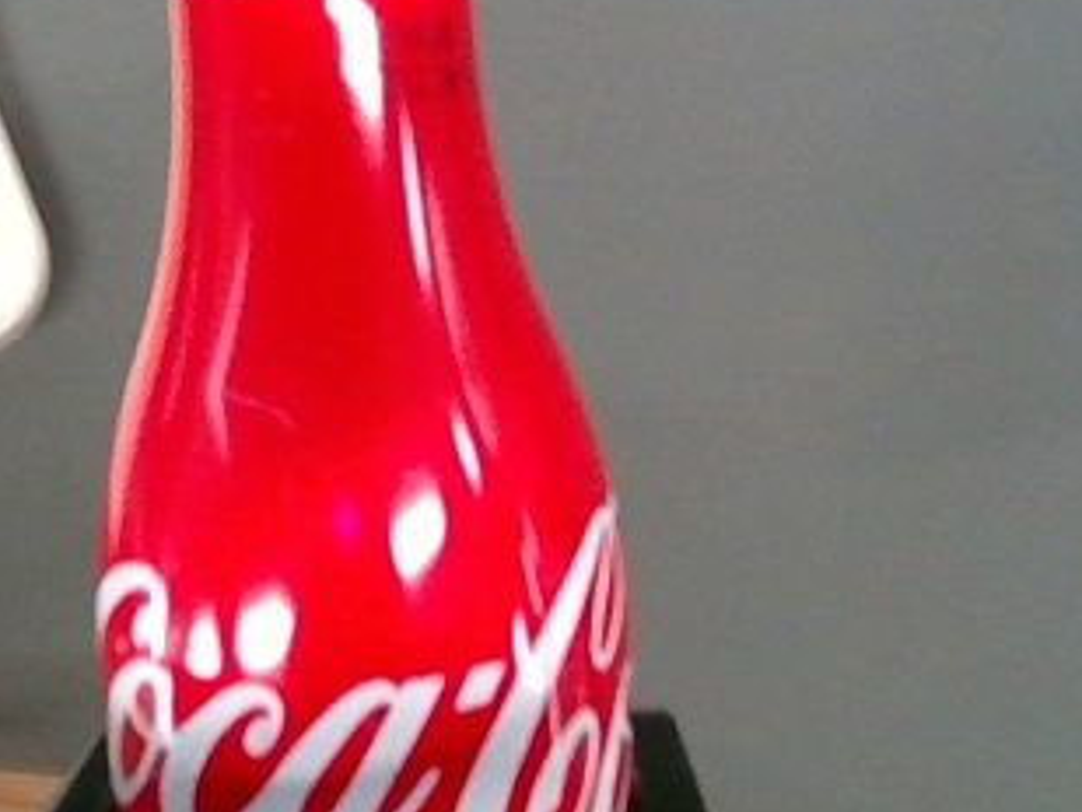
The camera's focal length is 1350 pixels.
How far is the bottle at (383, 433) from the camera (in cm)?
12.0
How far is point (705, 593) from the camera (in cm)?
50.2
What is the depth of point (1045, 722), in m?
0.54
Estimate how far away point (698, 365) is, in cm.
46.8
